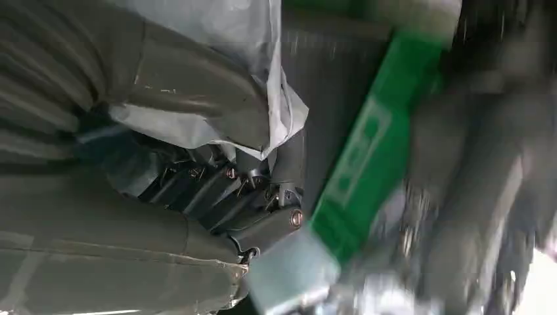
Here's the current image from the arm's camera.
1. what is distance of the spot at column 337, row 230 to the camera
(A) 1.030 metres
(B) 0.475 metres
(B)
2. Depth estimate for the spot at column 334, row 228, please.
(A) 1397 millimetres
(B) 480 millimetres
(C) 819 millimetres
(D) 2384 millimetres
(B)
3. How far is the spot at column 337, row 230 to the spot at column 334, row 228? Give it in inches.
0.3 inches.
